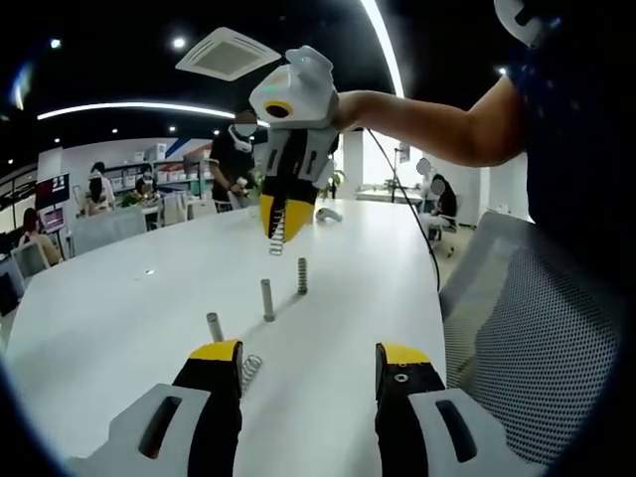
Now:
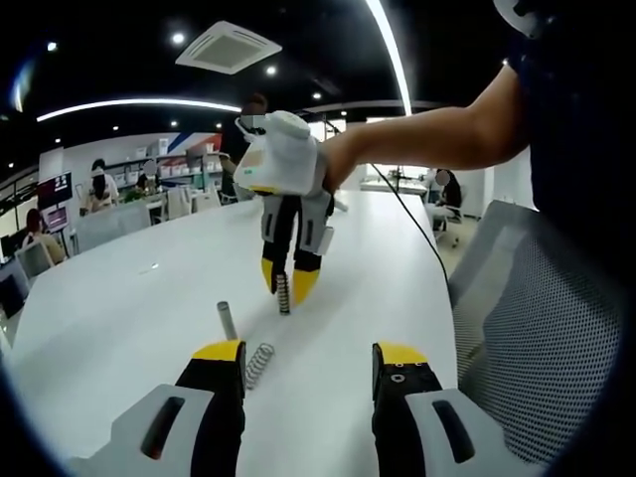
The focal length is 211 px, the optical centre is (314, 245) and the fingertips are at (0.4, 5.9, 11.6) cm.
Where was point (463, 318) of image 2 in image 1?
[454, 331]
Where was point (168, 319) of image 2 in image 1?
[161, 326]
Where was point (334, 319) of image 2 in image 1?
[326, 327]
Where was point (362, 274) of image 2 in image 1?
[355, 282]
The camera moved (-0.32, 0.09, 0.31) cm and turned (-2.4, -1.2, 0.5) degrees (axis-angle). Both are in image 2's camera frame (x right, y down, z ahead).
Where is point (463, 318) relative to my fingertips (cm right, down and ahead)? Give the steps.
In image 1: (454, 331)
Lens distortion: too large to triangulate
Depth ≈ 23.6 cm
Right of the camera ≈ 21.8 cm
Down from the camera ≈ 10.6 cm
Offset = (right, down, depth) - fingertips = (21.8, 10.6, 23.6) - (0.4, 5.9, 11.6) = (21.4, 4.7, 12.0) cm
Would closing now pinch that exact spot? no
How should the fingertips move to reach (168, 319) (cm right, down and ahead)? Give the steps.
In image 1: (161, 326)
Lens distortion: too large to triangulate
Depth ≈ 22.7 cm
Right of the camera ≈ -20.2 cm
Down from the camera ≈ 10.2 cm
Offset = (right, down, depth) - fingertips = (-20.2, 10.2, 22.7) - (0.4, 5.9, 11.6) = (-20.6, 4.3, 11.1) cm
Would closing now pinch that exact spot? no
